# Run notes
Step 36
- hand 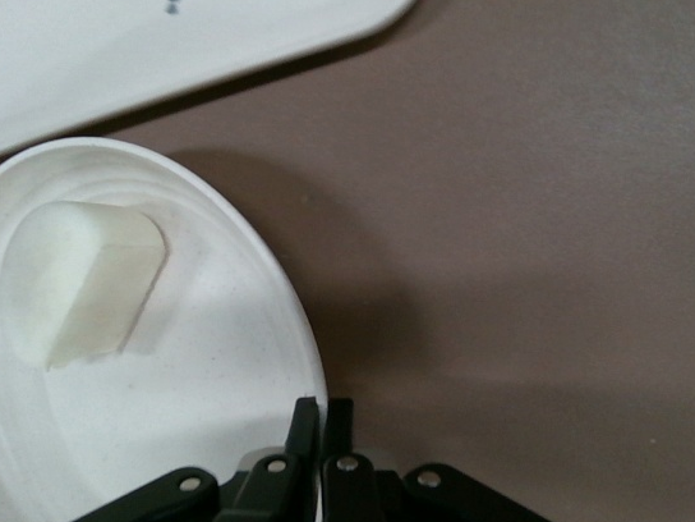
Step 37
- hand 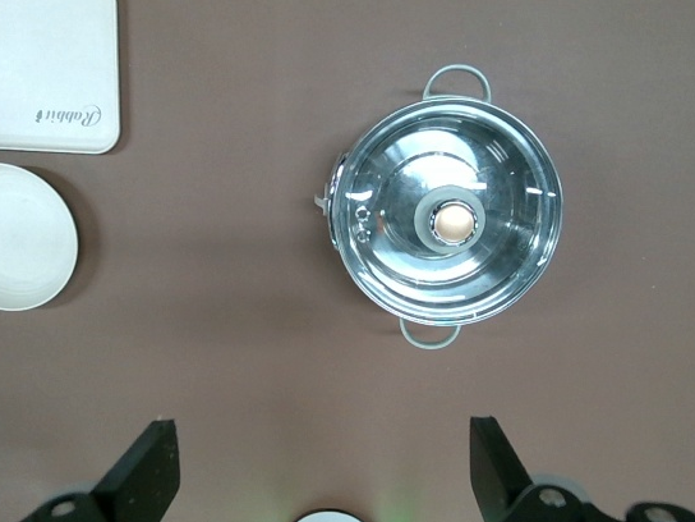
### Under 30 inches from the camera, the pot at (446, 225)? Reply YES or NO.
YES

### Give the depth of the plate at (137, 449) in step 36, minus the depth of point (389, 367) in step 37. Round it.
-19 inches

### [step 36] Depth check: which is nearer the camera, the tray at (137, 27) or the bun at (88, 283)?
the bun

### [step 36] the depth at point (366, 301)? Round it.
7 inches

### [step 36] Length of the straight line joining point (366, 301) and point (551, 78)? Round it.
4 inches

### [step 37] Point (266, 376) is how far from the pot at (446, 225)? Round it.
15 inches

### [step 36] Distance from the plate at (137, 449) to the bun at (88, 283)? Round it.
3 inches

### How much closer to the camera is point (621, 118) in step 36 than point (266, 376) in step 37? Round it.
22 inches

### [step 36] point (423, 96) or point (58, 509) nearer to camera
point (423, 96)

